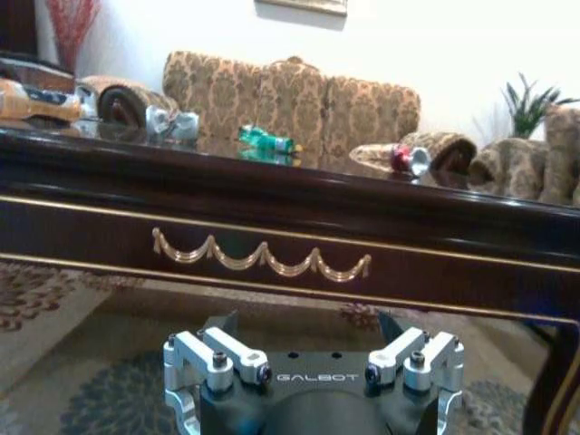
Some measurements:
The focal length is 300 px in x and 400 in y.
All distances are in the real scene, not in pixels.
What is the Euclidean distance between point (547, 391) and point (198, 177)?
916mm
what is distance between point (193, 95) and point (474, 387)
2221mm
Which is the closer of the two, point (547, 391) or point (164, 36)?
Point (547, 391)
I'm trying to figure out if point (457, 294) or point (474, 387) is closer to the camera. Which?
Point (457, 294)
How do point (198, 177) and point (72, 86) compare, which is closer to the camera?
Point (198, 177)
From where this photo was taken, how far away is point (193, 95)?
2279mm
